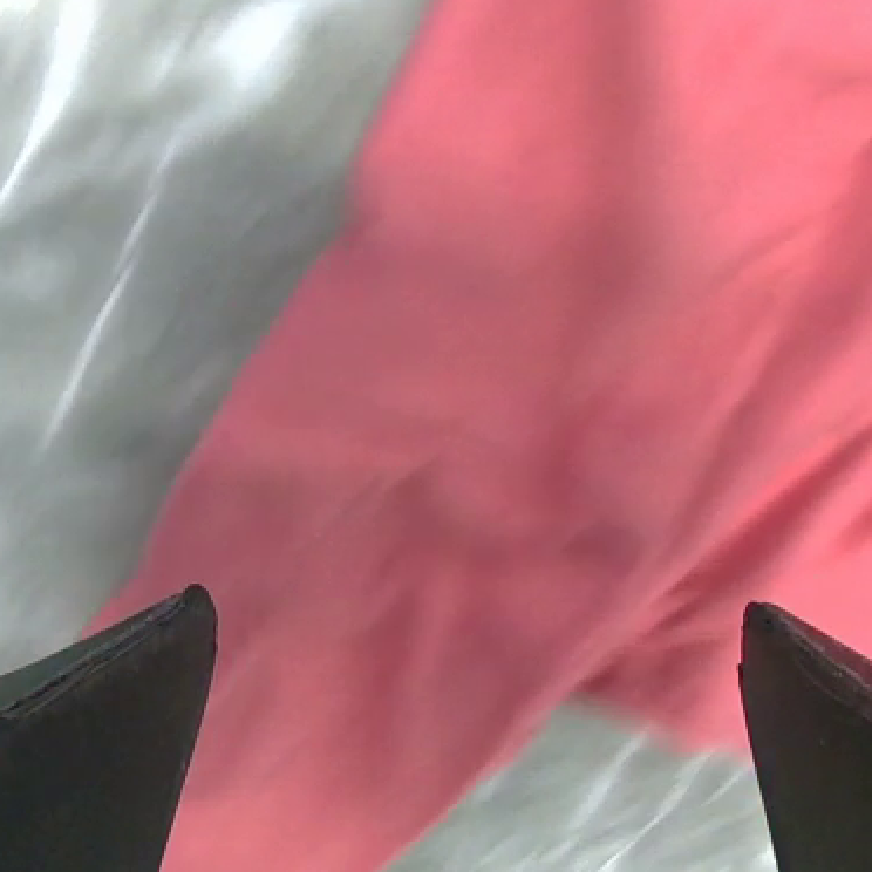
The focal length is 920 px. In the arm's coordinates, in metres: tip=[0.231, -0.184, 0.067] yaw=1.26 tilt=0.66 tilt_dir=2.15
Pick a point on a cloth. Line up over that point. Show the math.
Cloth: pixel (802, 275)
Going straight down, the gripper lands at: (362, 496)
Gap right in the picture ≈ 0.115 m
Gap up in the picture ≈ 0.041 m
Picture right, in the arm's axes = (cos(yaw), sin(yaw)) = (cos(1.26), sin(1.26)) = (0.306, 0.952)
Picture up, in the arm's axes = (-sin(yaw), cos(yaw)) = (-0.952, 0.306)
Move = gap right × picture right + gap up × picture up = 0.115 × (0.306, 0.952) + 0.041 × (-0.952, 0.306) = (-0.004, 0.122) m
Target = tip + move = (0.231, -0.184) + (-0.004, 0.122) = (0.227, -0.062) m
Length of the move = √((-0.004)² + 0.122²) = 0.122 m
Lined up to begin with (within 0.02 m)? 0.122 ≥ 0.02, so no
